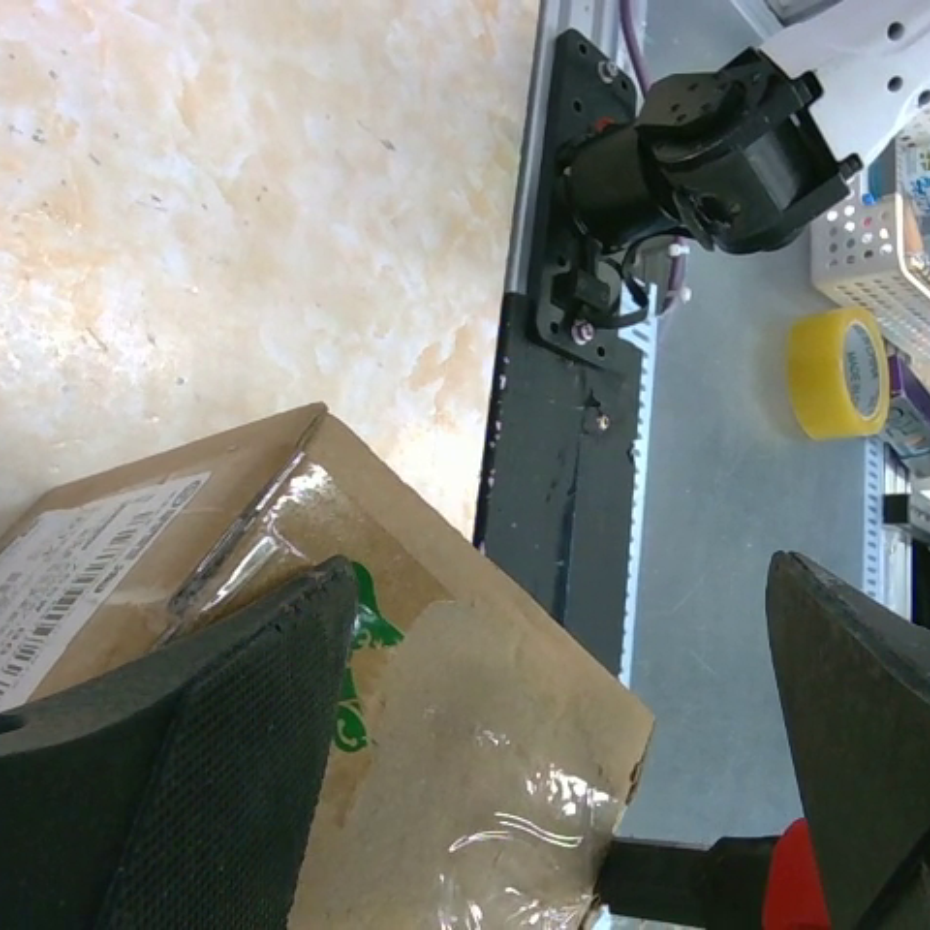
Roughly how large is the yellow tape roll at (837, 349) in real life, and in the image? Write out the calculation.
True span ≈ 10.2 cm
Edge pixels: (831, 311), (842, 436)
Span in pixels = √((842 - 831)² + (436 - 311)²) = 125 px
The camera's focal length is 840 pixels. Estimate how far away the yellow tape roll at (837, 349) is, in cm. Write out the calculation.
Depth = focal length × true span / span in pixels = 840 × 10.2 / 125 = 68.5 cm
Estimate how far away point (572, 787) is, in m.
0.20
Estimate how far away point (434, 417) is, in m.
0.41
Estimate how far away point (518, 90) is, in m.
0.47
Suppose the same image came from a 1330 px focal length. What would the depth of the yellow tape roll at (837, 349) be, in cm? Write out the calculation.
Depth = focal length × true span / span in pixels = 1330 × 10.2 / 125 = 108.5 cm
